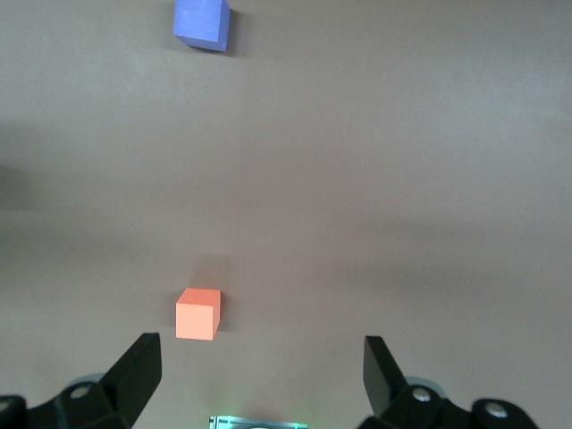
depth gap the spot at (232, 199) vs the purple block at (202, 22):
0.120 m
the orange block at (198, 315) to the purple block at (202, 22) straight line:
0.429 m
the spot at (73, 39) distance from the spot at (107, 178):
0.210 m
depth to the spot at (119, 215):
0.578 m
the spot at (232, 199) → the spot at (186, 300) length:
0.183 m
camera range to the spot at (107, 178):
0.563 m
